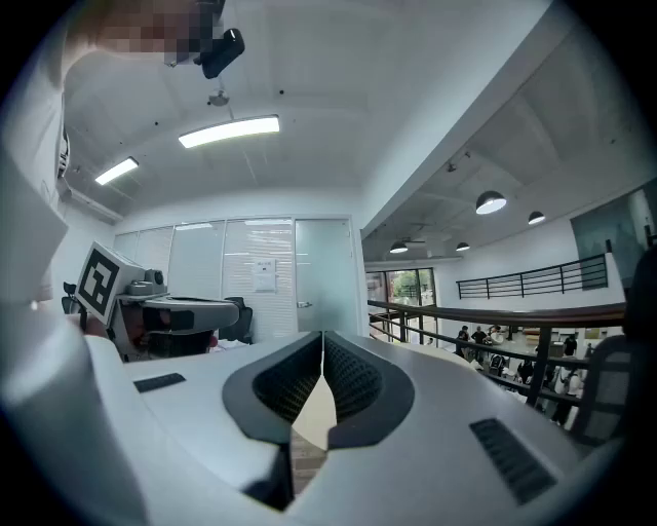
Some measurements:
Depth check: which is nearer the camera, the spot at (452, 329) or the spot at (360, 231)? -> spot at (360, 231)
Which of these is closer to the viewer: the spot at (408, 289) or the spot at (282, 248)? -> spot at (282, 248)
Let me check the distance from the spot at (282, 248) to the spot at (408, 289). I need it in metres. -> 6.01
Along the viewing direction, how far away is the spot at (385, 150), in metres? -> 1.58
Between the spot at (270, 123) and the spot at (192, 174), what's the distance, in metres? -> 2.46
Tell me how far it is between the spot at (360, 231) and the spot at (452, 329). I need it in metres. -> 7.24
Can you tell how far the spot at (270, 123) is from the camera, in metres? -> 1.24
